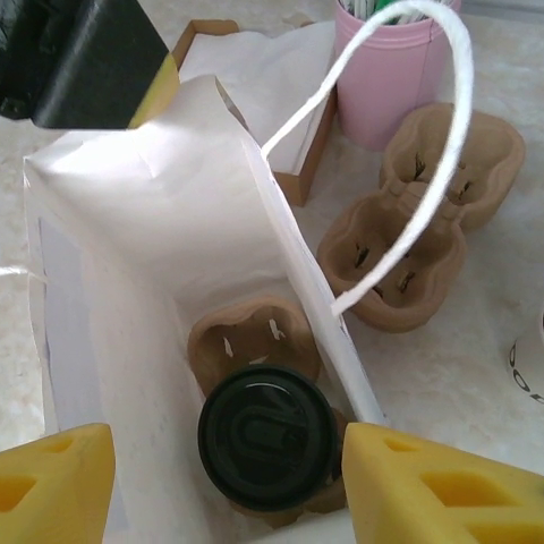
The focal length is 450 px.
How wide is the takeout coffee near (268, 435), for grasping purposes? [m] That'd be about 0.087 m.
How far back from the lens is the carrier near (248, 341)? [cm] The carrier near (248, 341) sits about 38.5 cm away.
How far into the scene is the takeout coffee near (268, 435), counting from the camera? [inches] It's about 10.7 in away.
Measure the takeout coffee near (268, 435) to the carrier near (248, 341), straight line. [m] Around 0.122 m.
